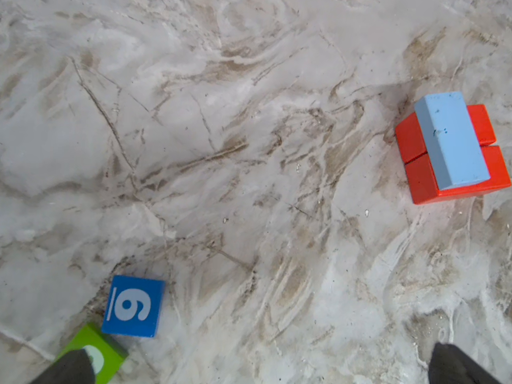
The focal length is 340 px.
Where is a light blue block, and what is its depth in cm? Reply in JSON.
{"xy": [450, 140], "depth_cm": 22.8}
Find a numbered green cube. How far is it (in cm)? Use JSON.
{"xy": [101, 348], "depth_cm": 19.4}
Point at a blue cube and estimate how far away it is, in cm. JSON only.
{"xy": [132, 316], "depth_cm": 20.0}
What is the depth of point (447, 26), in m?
0.31
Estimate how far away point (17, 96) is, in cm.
23.8
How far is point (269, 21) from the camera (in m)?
0.28
